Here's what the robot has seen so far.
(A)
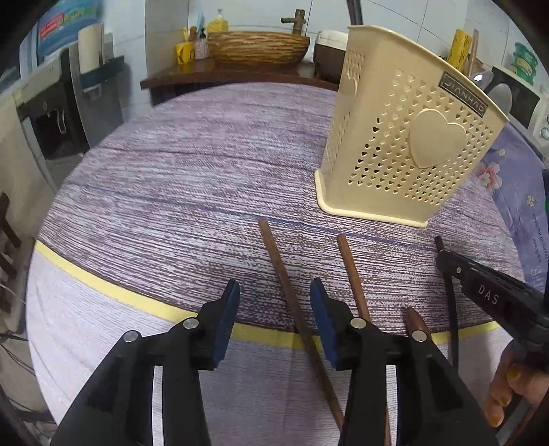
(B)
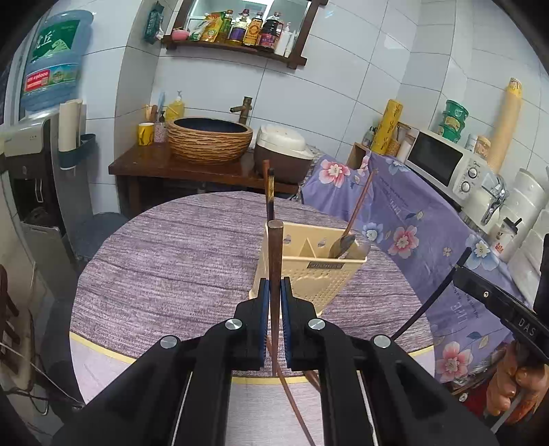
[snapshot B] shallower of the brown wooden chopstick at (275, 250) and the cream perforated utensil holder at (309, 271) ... brown wooden chopstick
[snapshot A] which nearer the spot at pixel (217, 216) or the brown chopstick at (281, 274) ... brown chopstick at (281, 274)
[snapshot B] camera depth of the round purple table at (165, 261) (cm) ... 36.3
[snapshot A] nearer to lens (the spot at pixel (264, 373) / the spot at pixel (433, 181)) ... spot at pixel (264, 373)
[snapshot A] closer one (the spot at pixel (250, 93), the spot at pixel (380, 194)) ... spot at pixel (380, 194)
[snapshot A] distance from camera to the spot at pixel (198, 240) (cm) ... 15.1
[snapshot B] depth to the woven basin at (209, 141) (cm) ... 68.4
